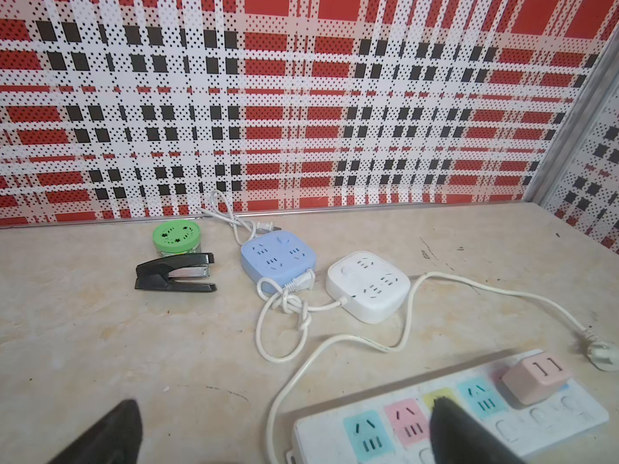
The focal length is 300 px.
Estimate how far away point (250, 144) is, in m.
0.568
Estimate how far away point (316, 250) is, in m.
0.510
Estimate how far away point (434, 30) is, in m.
0.510
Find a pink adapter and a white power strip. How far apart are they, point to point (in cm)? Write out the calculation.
Pink adapter: at (536, 378), depth: about 26.0 cm
White power strip: at (403, 445), depth: about 25.6 cm
Offset across the image: about 12.9 cm
Depth offset = 26.0 - 25.6 = 0.4 cm
Distance = sqrt(offset across the image^2 + depth offset^2) = sqrt(12.9^2 + 0.4^2) = 12.9 cm
